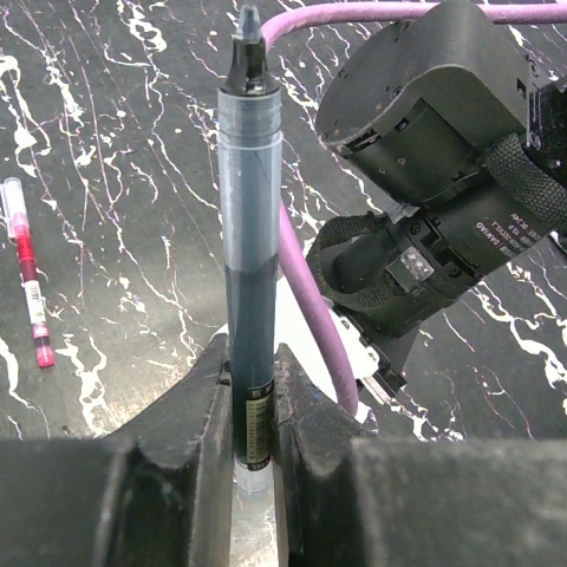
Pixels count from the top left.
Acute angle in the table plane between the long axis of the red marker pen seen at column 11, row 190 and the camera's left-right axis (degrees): 70°
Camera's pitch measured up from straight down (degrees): 28°
